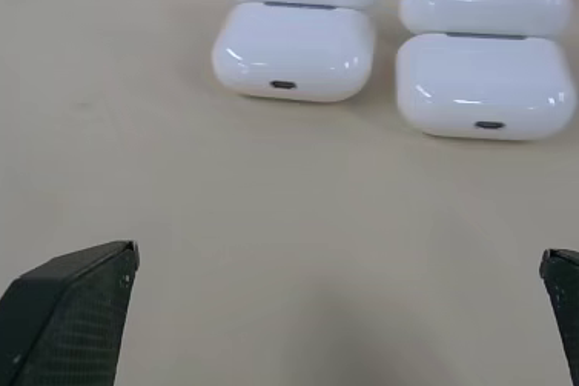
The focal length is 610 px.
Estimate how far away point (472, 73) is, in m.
0.175
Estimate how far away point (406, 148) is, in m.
0.192
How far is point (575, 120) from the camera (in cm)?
19.4
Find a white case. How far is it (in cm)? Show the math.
Position in the image: (464, 86)
Edge pixels: (397, 83), (575, 91)
Size in the image = sqrt((575 - 397)^2 + (91 - 83)^2) = 178 px
Physical size ≈ 5.1 cm
Distance from the camera = focal length * physical size / size in the image = 610 * 5.1 / 178 = 17.5 cm
